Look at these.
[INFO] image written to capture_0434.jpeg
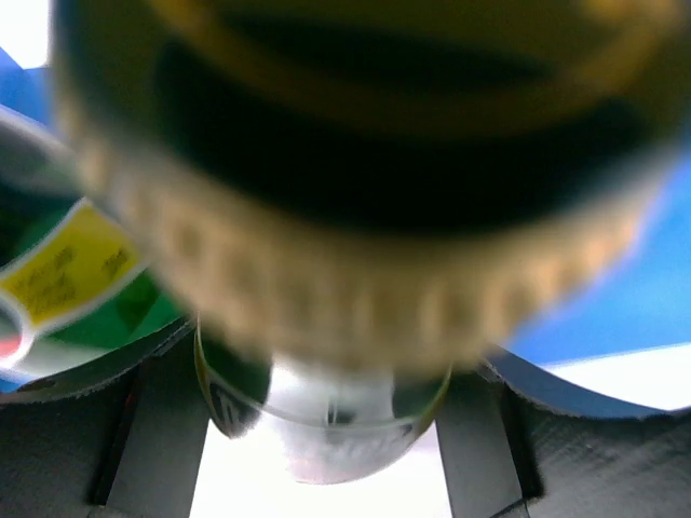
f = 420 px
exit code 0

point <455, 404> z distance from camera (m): 0.109
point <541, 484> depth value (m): 0.063
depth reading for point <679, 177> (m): 0.225
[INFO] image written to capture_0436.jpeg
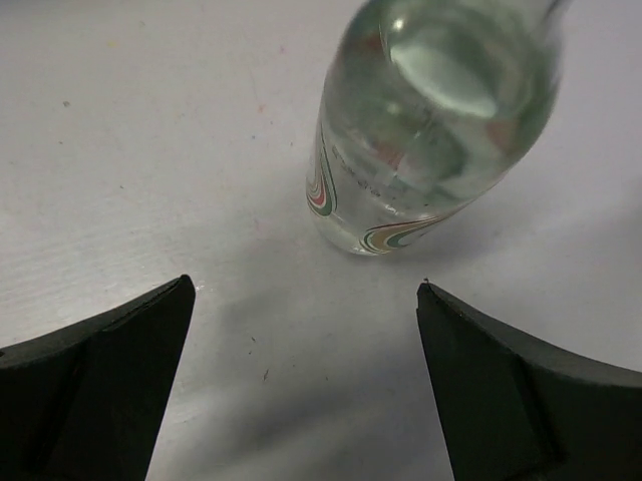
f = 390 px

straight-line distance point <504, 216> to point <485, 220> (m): 0.012
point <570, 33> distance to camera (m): 0.262
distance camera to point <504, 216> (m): 0.223
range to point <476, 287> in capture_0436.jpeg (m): 0.211
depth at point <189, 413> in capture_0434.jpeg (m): 0.111
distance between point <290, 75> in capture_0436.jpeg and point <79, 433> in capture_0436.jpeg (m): 0.204
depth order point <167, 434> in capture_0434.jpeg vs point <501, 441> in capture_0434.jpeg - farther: point <167, 434> in capture_0434.jpeg
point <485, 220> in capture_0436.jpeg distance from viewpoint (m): 0.221
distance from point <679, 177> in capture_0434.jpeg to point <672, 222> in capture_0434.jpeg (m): 0.029
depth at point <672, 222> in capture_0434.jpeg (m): 0.217
